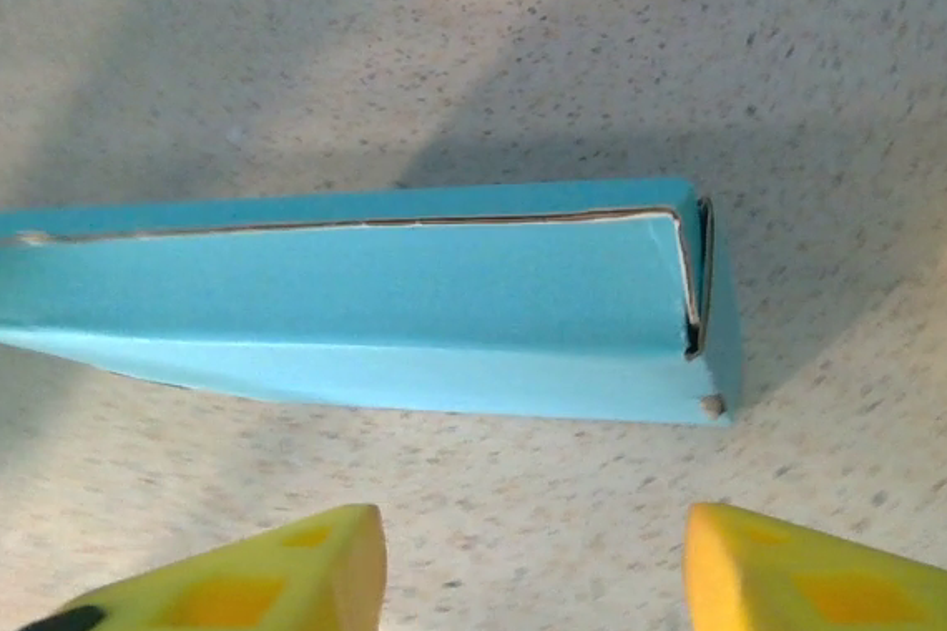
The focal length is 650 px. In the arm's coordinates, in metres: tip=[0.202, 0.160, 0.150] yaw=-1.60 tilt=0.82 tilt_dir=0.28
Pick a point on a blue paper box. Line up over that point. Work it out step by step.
Blue paper box: at (549, 299)
Going straight down, the gripper lands at: (661, 520)
Offset right in the picture ≈ -0.001 m
Offset up in the picture ≈ 0.040 m
Picture right, in the arm's axes = (cos(yaw), sin(yaw)) = (cos(-1.60), sin(-1.60)) = (-0.029, -1.000)
Picture up, in the arm's axes = (-sin(yaw), cos(yaw)) = (1.000, -0.029)
Move = offset right × picture right + offset up × picture up = -0.001 × (-0.029, -1.000) + 0.040 × (1.000, -0.029) = (0.040, 0.000) m
Target = tip + move = (0.202, 0.160) + (0.040, 0.000) = (0.242, 0.160) m
Distance to move = √(0.040² + 0.000²) = 0.040 m
Lined up already (within 0.02 m)? 0.040 ≥ 0.02, so no
